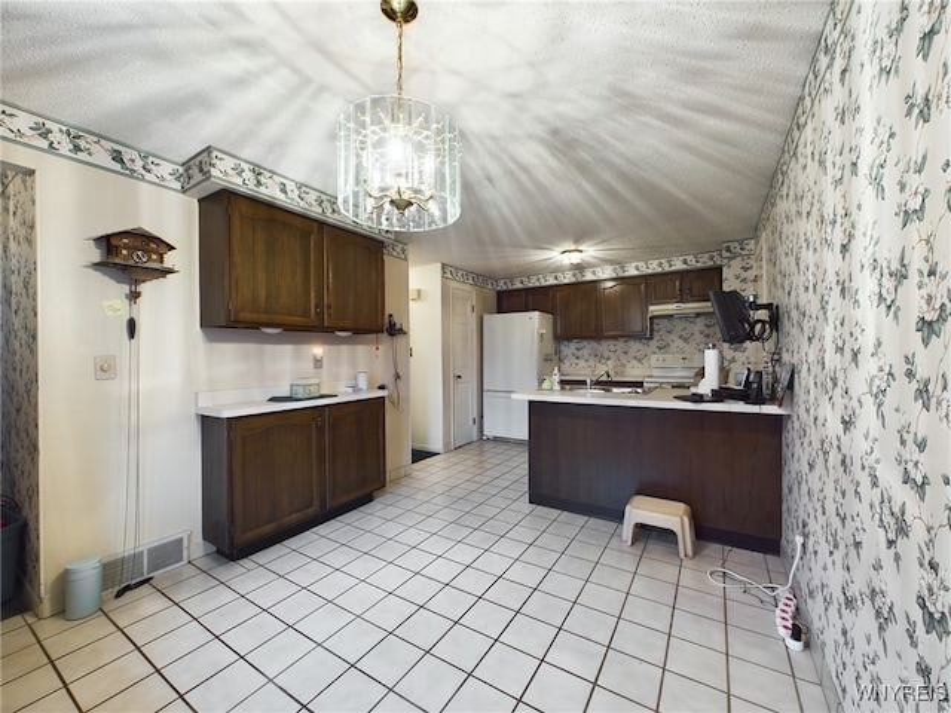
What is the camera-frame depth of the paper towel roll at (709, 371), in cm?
272.5
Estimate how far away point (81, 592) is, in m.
1.84
